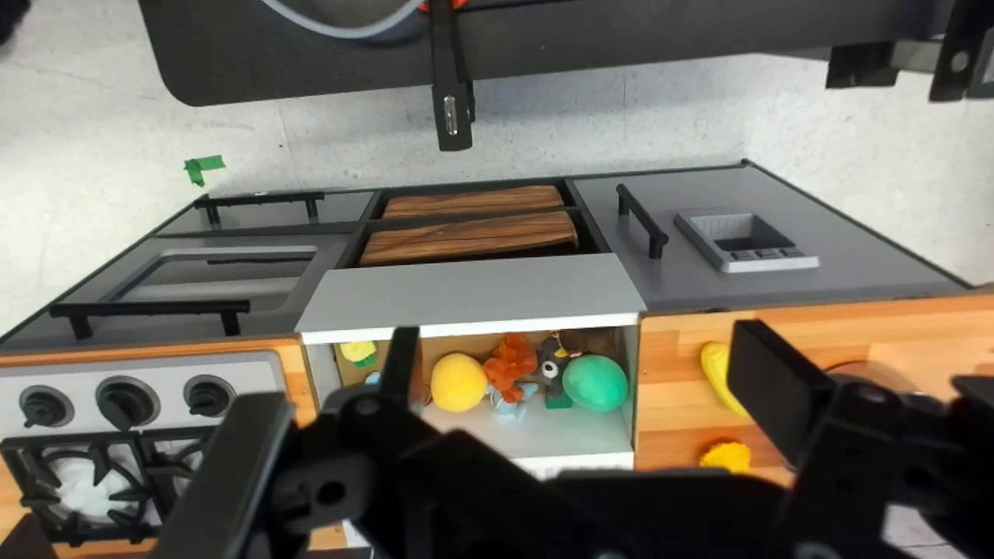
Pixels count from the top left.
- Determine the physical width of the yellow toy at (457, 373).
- 6.8 cm
